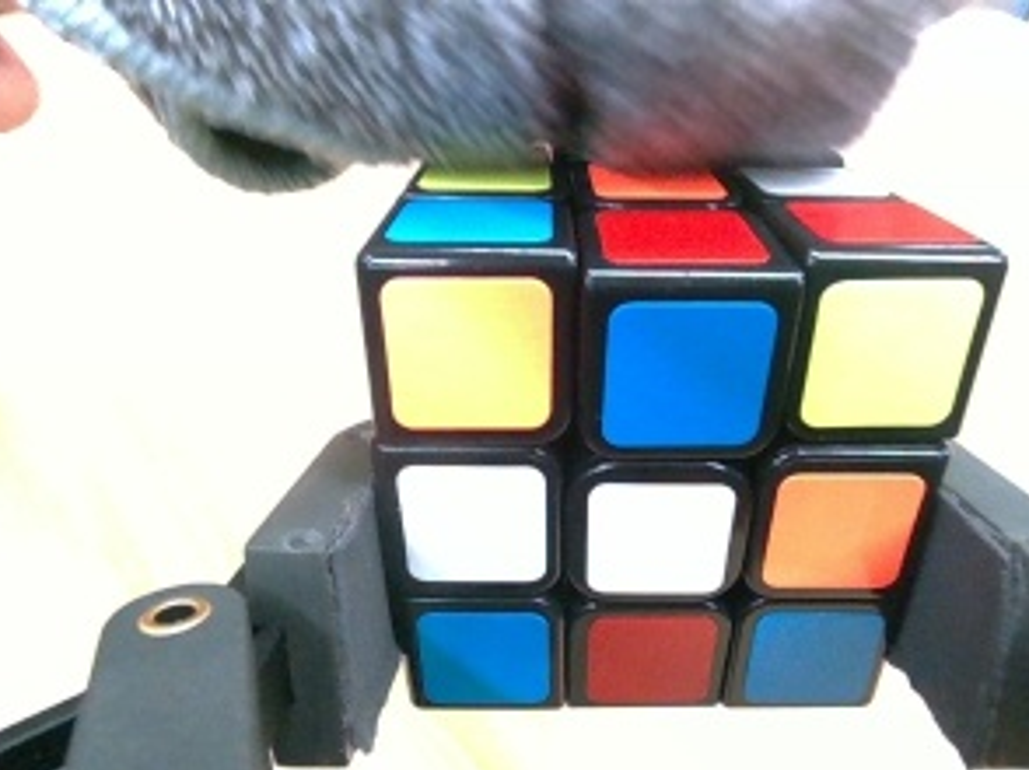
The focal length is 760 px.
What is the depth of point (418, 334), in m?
0.068
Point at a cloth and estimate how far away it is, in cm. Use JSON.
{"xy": [533, 78], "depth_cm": 9.3}
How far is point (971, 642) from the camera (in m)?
0.073
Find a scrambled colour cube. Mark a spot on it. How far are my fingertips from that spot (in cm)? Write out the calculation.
Where the fingertips would meet: pixel (632, 463), depth ≈ 11.2 cm
Scrambled colour cube: pixel (680, 442), depth ≈ 7.3 cm
Forward = object depth - fingertip depth = 7.3 - 11.2 = -3.9 cm
Right of the fingertips ≈ 0.2 cm
Down from the fingertips ≈ -0.4 cm
Straight-line distance = sqrt(forward^2 + right^2 + down^2) = sqrt((-3.9)^2 + 0.2^2 + (-0.4)^2) = 3.9 cm
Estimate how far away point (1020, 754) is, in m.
0.072
